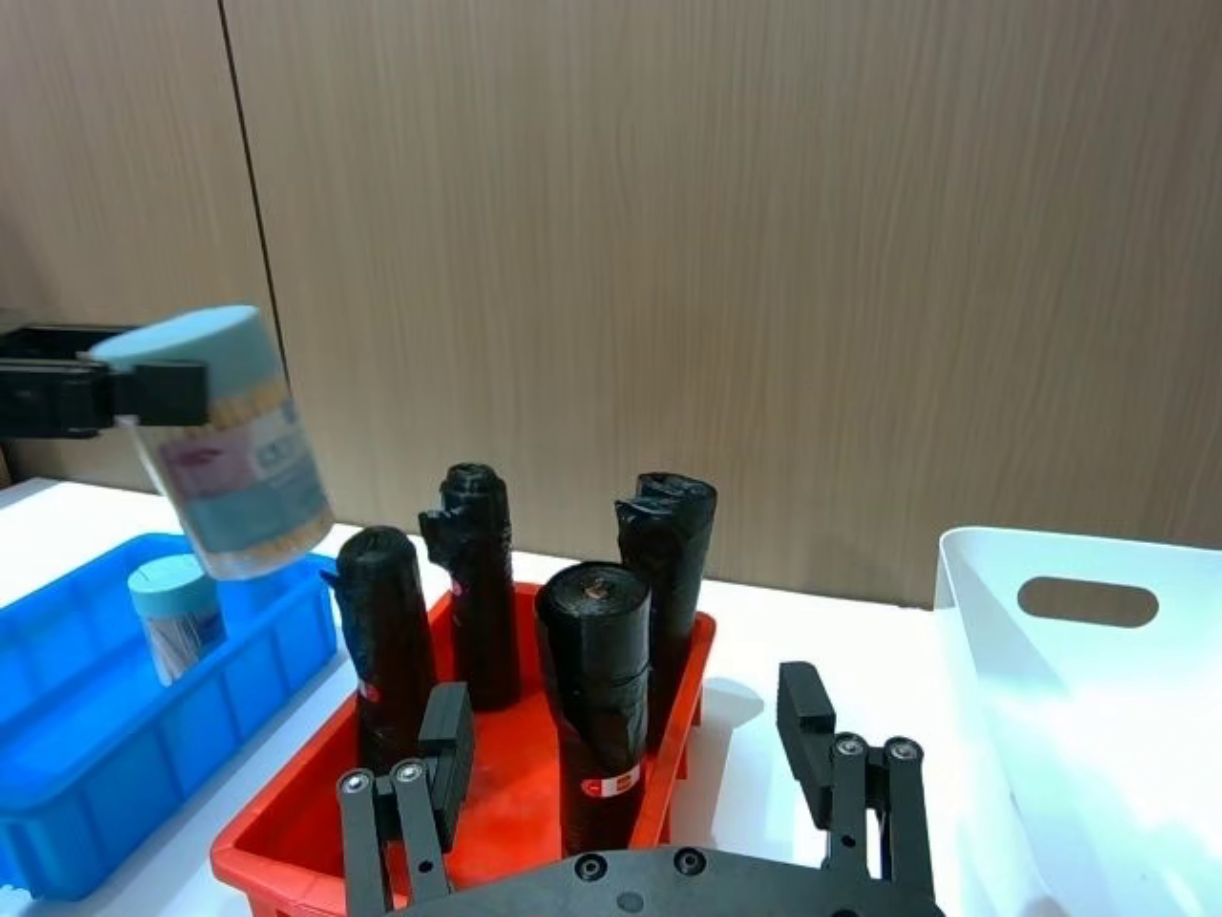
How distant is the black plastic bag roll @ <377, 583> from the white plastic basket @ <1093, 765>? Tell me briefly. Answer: Roughly 43.1cm in a straight line.
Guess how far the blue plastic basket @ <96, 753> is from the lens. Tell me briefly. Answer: It's 36.2cm away.
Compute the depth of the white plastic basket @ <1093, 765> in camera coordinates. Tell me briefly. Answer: The white plastic basket @ <1093, 765> sits about 44.8cm away.
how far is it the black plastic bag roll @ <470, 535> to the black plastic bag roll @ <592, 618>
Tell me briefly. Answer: Approximately 15.9cm.
